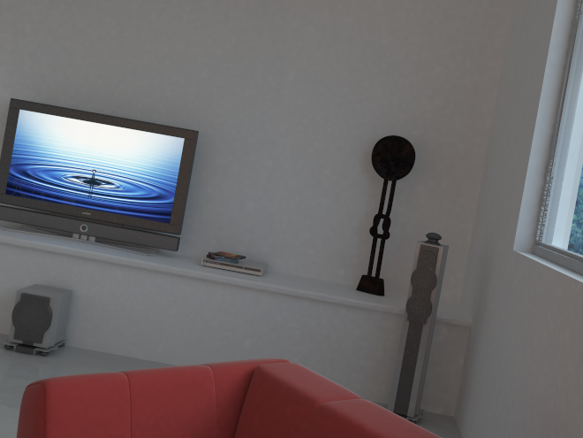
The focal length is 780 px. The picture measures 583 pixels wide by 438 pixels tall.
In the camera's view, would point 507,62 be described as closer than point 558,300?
No

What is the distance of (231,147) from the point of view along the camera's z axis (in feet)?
19.1

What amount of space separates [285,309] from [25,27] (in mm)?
2877

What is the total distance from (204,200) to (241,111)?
0.72 metres

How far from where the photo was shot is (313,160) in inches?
227

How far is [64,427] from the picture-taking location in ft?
7.82

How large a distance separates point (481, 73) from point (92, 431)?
414 cm

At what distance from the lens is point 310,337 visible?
5.24 meters

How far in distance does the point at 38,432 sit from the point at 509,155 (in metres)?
3.33

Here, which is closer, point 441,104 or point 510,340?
point 510,340

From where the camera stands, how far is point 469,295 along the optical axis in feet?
17.6

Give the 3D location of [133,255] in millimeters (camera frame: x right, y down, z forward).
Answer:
(-1076, 245, 5455)

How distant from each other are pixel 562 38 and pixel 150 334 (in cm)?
319

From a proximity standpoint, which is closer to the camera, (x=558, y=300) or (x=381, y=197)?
(x=558, y=300)

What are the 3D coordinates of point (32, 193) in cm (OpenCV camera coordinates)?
(-185, -19, 571)

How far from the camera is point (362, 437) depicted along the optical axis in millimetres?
2285

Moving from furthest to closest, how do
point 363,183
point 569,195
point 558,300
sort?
1. point 363,183
2. point 569,195
3. point 558,300

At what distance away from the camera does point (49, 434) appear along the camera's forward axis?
92.9 inches

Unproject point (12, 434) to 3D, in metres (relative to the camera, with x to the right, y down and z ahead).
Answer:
(-1.28, 0.99, 3.75)

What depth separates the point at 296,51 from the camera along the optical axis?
226 inches

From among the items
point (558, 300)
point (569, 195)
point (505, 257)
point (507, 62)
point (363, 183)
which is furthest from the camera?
point (363, 183)

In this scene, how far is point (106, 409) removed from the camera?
2.47 meters

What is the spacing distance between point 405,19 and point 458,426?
286 centimetres
